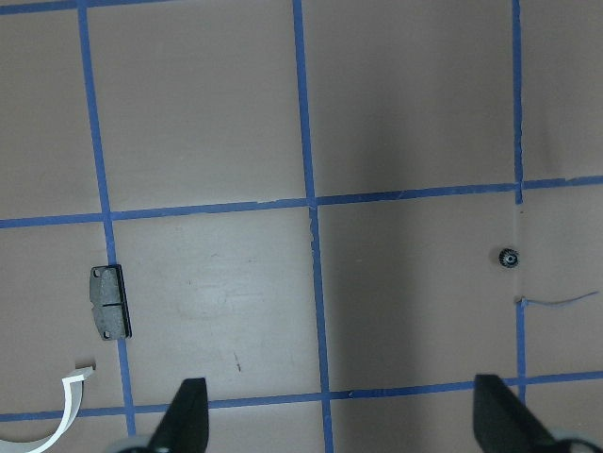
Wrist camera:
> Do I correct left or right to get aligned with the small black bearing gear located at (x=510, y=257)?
My answer: right.
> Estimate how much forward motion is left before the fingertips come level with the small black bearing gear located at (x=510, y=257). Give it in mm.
Around 353mm to go.
